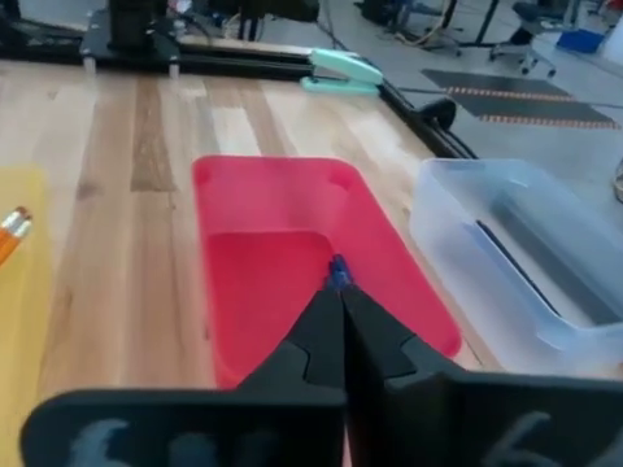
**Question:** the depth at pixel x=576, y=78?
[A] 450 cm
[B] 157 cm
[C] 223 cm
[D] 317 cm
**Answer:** A

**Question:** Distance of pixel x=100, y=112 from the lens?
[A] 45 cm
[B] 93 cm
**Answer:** A

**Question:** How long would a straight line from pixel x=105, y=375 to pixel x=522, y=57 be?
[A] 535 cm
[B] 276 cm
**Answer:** A

